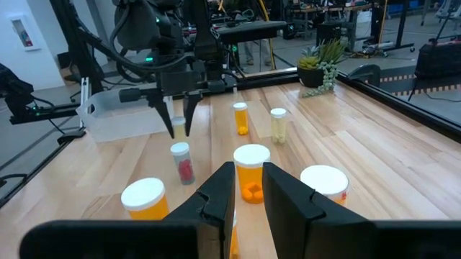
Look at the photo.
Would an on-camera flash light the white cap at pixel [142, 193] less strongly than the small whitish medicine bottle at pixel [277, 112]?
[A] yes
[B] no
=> [B]
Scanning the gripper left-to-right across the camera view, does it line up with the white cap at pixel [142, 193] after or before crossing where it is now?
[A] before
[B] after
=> [A]
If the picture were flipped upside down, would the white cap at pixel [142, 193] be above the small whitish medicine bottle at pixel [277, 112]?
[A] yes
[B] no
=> [A]
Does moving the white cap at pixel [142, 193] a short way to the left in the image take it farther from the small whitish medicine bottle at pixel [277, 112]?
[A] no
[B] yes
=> [B]
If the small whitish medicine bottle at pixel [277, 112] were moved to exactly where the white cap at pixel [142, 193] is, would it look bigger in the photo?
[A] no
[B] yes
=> [B]
